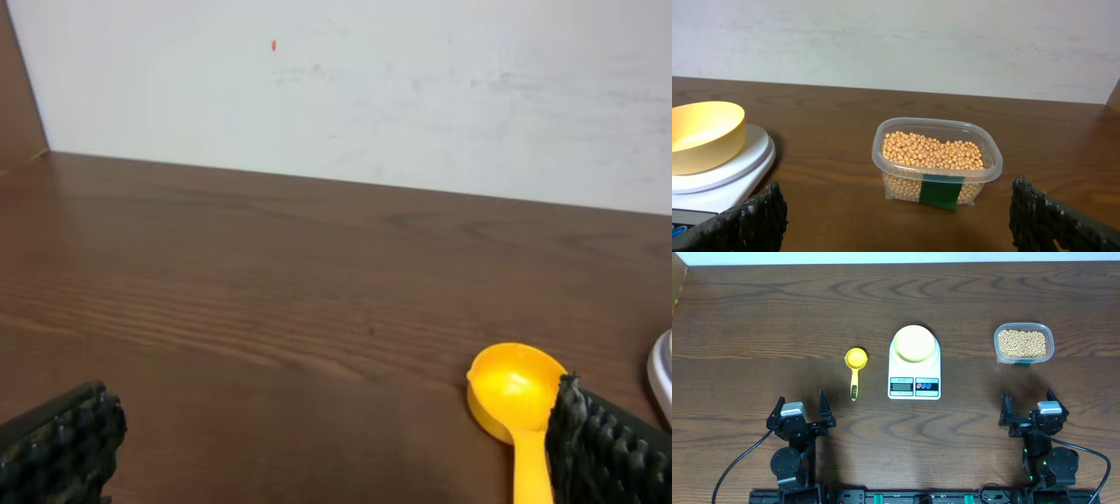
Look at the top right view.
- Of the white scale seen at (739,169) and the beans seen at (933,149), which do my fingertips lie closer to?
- The beans
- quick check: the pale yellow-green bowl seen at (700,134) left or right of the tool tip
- Left
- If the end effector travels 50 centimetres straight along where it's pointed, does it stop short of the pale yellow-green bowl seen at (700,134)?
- No
